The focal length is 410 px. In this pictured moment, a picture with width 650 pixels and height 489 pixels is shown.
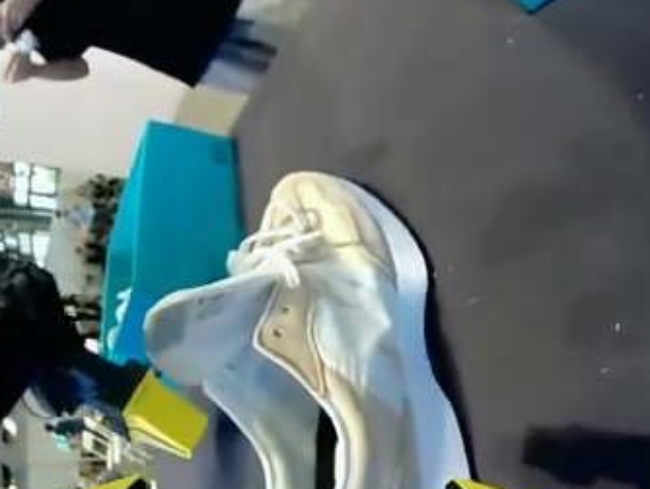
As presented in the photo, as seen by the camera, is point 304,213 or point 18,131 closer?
point 304,213

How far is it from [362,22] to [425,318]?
1.018 ft

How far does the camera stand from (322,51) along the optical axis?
17.58 inches

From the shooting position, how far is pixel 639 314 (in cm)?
14.5

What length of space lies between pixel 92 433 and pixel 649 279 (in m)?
5.518

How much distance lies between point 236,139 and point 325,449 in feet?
1.684

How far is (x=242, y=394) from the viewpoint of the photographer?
234mm

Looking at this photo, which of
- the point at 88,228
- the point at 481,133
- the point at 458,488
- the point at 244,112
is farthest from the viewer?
the point at 88,228

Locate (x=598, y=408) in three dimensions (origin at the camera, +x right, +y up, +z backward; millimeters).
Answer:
(130, -68, -150)

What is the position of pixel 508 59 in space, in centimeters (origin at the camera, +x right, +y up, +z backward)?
(12.0, 12.8, -23.3)

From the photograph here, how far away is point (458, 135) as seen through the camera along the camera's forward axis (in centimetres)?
26.1

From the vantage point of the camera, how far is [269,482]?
0.684 feet

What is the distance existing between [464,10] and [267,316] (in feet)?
0.888

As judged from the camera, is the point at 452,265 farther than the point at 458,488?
Yes

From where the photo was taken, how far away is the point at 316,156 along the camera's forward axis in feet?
1.337

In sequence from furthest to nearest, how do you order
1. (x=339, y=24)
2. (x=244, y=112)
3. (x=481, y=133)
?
(x=244, y=112), (x=339, y=24), (x=481, y=133)

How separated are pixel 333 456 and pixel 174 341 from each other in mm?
117

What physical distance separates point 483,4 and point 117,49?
92.8 centimetres

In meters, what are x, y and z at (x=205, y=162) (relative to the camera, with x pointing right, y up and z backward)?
(-0.169, 0.123, -0.569)

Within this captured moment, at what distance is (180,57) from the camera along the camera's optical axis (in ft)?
2.984

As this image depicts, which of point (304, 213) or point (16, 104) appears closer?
point (304, 213)

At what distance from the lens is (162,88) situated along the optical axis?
4.852m

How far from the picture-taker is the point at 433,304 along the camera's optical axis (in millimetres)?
252
